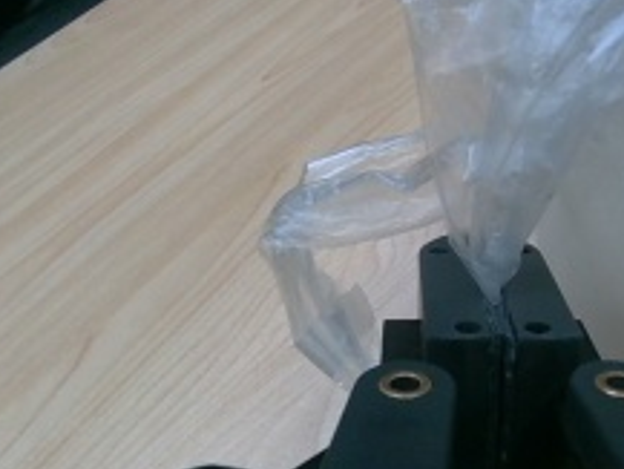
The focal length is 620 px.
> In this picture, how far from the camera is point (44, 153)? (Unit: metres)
0.369m.
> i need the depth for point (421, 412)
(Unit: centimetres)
6.9cm.
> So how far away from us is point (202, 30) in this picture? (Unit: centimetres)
40.8cm.
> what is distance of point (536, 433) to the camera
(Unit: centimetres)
8.0cm.
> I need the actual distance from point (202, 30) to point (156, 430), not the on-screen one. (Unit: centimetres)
26.2cm.
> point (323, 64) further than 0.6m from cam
No.
